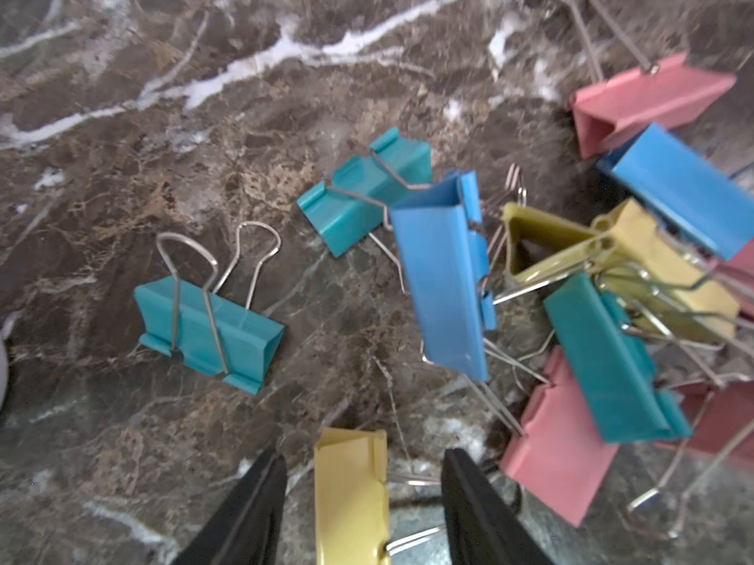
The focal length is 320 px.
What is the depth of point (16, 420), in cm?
13.0
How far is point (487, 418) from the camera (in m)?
0.130
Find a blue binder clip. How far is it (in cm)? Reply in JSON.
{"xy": [717, 214], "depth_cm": 11.5}
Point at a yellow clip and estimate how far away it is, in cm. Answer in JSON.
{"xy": [350, 454], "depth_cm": 11.3}
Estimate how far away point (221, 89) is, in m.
0.145
